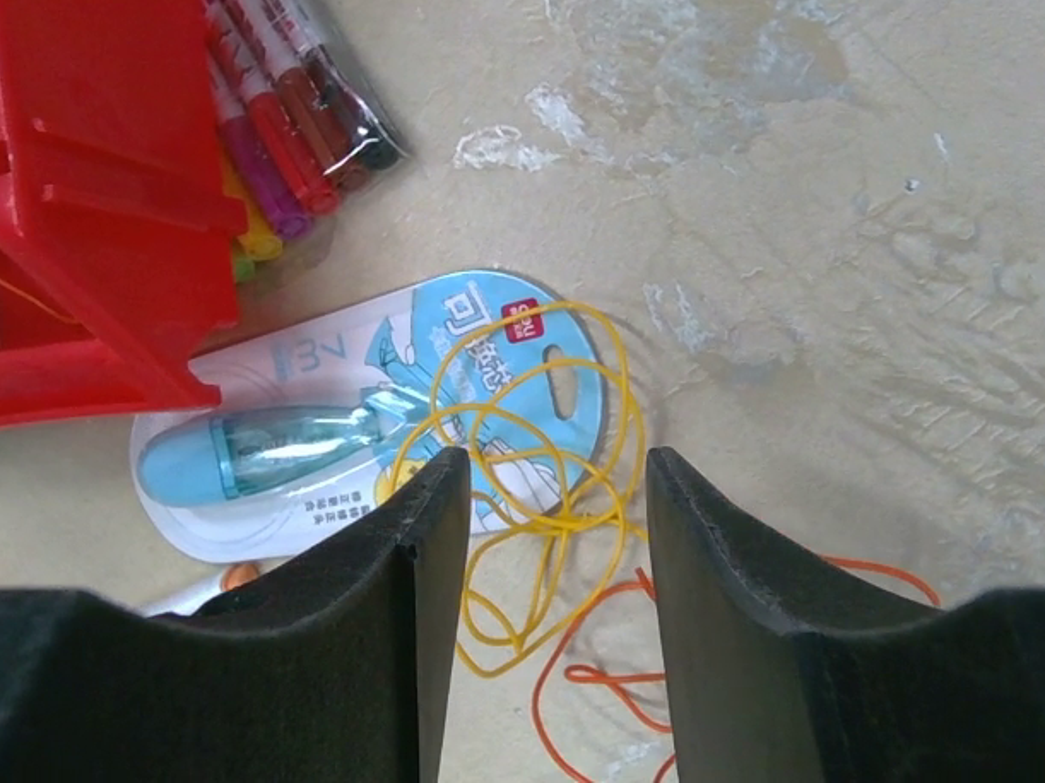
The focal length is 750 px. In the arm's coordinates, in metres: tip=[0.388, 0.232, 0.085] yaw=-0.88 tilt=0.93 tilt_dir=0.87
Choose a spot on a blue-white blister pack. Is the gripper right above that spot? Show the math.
Blue-white blister pack: pixel (260, 474)
Going straight down, the gripper lands at: (617, 439)
Offset right in the picture ≈ -0.110 m
Offset up in the picture ≈ -0.012 m
Picture right, in the arm's axes = (cos(yaw), sin(yaw)) = (cos(-0.88), sin(-0.88)) = (0.637, -0.771)
Picture up, in the arm's axes = (-sin(yaw), cos(yaw)) = (0.771, 0.637)
Move = offset right × picture right + offset up × picture up = -0.110 × (0.637, -0.771) + (-0.012) × (0.771, 0.637) = (-0.079, 0.077) m
Target = tip + move = (0.388, 0.232) + (-0.079, 0.077) = (0.309, 0.309) m
Distance to move = √((-0.079)² + 0.077²) = 0.110 m
Lined up (within 0.02 m)? 0.110 ≥ 0.02, so no
